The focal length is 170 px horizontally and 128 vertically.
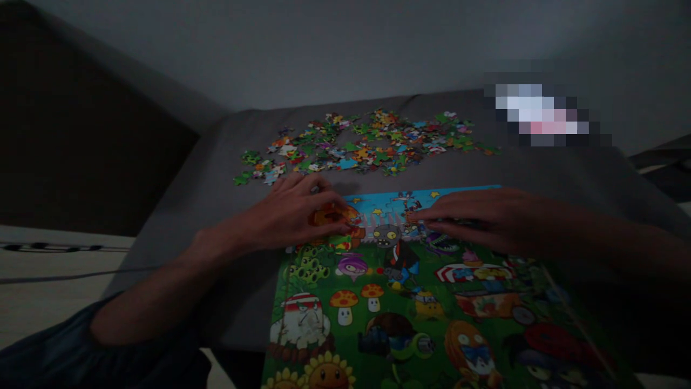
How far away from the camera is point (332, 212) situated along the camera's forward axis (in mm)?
246

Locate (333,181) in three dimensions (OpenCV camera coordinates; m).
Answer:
(-0.027, -0.031, 0.278)

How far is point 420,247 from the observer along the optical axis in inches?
8.09

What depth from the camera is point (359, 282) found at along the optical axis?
7.56 inches

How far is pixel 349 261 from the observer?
0.673 feet

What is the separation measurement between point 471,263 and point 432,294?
63mm

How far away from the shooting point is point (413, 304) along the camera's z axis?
17.5 cm

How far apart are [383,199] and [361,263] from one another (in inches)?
4.42

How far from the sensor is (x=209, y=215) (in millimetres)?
232

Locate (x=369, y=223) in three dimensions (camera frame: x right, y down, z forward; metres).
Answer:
(0.025, 0.050, 0.230)

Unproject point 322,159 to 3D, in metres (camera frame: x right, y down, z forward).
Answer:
(-0.048, -0.083, 0.298)

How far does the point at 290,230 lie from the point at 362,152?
20.3 cm

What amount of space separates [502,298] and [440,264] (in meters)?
0.062

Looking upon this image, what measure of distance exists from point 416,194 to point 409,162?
0.074 meters

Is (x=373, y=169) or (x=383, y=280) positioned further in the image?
(x=373, y=169)

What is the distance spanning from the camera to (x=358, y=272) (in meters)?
0.198

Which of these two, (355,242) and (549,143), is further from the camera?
(549,143)

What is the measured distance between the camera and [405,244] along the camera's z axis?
8.22 inches

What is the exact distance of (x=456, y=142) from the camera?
279 millimetres

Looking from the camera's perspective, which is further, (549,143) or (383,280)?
(549,143)

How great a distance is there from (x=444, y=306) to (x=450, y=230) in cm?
10.2
